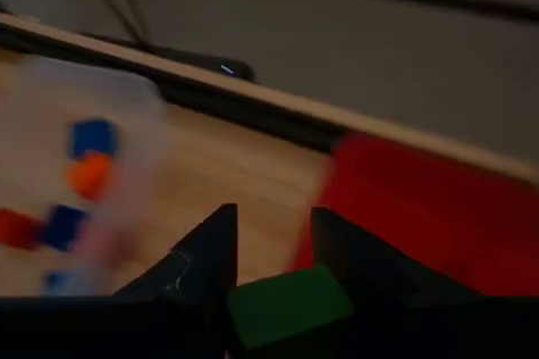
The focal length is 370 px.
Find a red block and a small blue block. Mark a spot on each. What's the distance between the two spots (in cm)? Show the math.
Red block: pixel (8, 227), depth ≈ 26.9 cm
Small blue block: pixel (94, 136), depth ≈ 30.0 cm
Gap across the image ≈ 8.6 cm
Depth gap = 30.0 − 26.9 = 3.1 cm
Total distance = √(gap across the image² + depth gap²) = √(8.6² + 3.1²) = 9.1 cm
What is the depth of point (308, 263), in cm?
21.3
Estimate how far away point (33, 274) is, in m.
0.286
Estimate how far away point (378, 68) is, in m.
1.256
